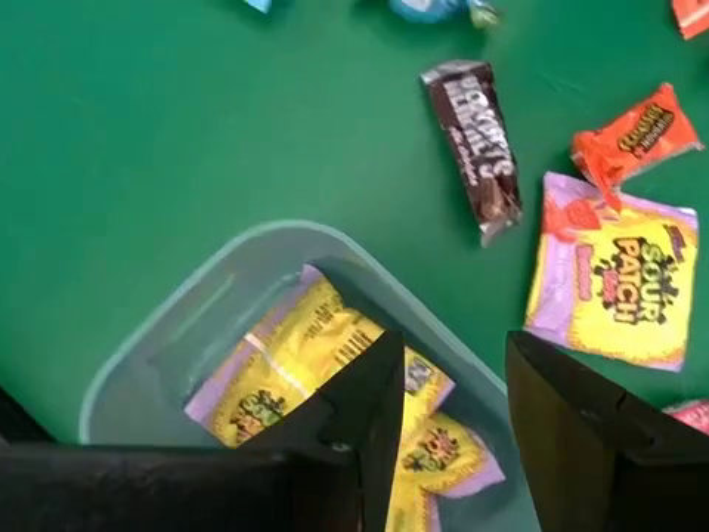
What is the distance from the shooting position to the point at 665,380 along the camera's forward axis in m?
0.217

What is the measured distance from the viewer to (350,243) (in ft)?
0.696

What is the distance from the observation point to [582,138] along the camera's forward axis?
20.4cm

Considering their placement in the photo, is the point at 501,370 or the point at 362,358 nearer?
the point at 362,358

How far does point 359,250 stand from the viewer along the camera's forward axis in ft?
0.695

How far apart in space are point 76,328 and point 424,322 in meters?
0.148

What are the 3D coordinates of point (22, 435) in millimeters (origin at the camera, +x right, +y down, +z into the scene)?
(-128, 66, 195)

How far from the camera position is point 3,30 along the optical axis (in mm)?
213

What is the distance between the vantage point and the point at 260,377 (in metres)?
0.201

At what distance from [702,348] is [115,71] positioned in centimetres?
29.9

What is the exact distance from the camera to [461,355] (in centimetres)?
21.1

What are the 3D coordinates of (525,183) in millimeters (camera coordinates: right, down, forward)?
(80, -38, 218)

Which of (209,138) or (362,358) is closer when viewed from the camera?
(362,358)

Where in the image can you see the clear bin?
(198, 333)

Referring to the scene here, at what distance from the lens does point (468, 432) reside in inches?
7.58

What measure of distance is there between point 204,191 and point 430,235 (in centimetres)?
10.1
